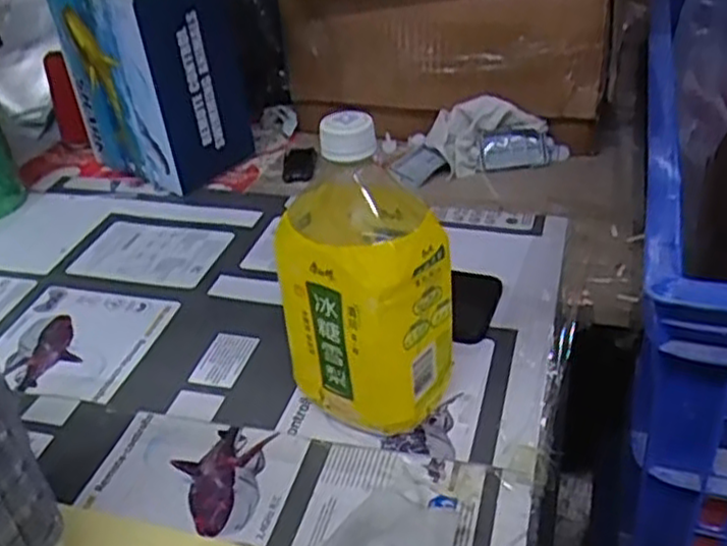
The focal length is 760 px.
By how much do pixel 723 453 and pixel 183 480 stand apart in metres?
0.36

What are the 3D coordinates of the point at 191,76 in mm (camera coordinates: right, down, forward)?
(-170, -194, 757)

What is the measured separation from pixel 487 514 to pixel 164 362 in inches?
10.72

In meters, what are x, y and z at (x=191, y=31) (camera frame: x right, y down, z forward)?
(-0.166, -0.234, 0.739)

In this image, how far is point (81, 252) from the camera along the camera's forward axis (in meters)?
0.71

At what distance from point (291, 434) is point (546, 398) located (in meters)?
0.17

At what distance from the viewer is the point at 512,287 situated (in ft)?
2.01

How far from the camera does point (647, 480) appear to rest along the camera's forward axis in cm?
55.6

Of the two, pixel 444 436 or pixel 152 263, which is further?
pixel 152 263

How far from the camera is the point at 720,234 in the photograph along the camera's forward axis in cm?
94.9

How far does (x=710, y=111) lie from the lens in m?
0.91

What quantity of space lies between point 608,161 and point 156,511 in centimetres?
57.8

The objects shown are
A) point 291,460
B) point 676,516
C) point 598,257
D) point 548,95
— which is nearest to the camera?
point 291,460

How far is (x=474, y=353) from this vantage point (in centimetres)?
55.7

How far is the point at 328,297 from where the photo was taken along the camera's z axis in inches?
17.31

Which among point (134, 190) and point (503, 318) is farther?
point (134, 190)

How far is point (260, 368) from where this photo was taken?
563mm

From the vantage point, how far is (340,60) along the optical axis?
2.705 ft

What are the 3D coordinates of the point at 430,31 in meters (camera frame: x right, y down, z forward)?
(0.067, -0.244, 0.771)

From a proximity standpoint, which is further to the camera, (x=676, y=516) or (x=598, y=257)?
(x=598, y=257)

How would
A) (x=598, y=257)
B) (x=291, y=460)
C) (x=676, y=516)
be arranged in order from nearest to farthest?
1. (x=291, y=460)
2. (x=676, y=516)
3. (x=598, y=257)

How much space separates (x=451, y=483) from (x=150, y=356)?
10.13 inches

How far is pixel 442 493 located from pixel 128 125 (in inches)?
20.47
